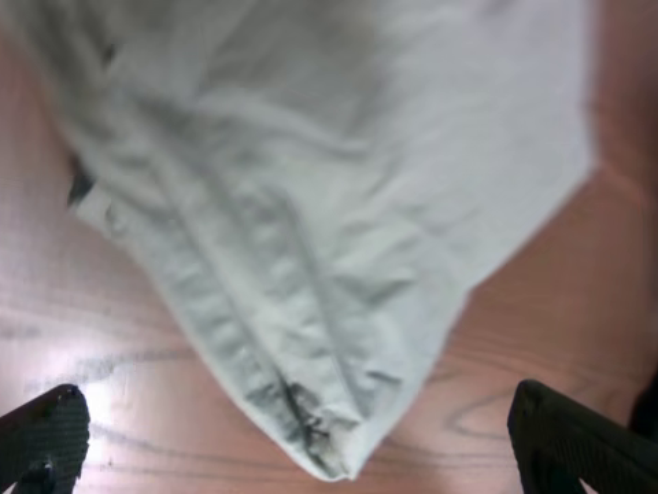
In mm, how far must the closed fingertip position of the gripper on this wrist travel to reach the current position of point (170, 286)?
156

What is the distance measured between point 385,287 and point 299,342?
0.227ft

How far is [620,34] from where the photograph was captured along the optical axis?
0.365 meters

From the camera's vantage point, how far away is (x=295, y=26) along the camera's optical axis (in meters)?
0.230

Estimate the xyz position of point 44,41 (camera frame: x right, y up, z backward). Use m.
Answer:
(-0.121, 0.088, -0.178)

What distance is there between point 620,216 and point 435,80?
0.268 metres

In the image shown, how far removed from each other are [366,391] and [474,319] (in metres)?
0.116

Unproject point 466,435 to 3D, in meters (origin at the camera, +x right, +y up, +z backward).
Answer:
(0.122, -0.169, -0.409)

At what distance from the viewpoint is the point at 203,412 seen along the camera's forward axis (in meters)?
0.266

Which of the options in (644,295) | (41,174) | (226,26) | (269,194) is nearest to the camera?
(41,174)

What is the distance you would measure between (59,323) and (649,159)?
496 mm

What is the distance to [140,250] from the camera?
0.221 m

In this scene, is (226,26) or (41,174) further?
(226,26)

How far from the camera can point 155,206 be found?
21.9 cm

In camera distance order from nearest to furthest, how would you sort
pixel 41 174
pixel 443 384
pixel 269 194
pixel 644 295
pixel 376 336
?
pixel 41 174 < pixel 269 194 < pixel 376 336 < pixel 443 384 < pixel 644 295

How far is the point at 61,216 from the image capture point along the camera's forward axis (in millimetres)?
199

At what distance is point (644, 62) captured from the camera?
1.281ft

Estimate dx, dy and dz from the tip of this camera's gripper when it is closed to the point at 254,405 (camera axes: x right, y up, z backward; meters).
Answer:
(-0.037, -0.064, -0.176)

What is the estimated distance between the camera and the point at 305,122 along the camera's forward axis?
0.242 meters

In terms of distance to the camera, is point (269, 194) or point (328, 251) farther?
point (328, 251)

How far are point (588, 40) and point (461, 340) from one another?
24.7 cm

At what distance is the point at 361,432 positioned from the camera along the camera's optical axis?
0.315m

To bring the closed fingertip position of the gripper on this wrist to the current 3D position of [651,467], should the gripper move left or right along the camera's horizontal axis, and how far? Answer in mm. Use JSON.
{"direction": "right", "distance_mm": 53}

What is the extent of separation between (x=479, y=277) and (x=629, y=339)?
0.886 feet

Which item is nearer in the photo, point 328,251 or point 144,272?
point 144,272

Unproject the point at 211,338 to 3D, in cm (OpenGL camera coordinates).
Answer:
(-6.7, -5.2, -24.8)

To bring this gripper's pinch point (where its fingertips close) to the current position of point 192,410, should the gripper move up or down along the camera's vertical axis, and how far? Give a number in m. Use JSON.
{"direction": "down", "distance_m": 0.065}
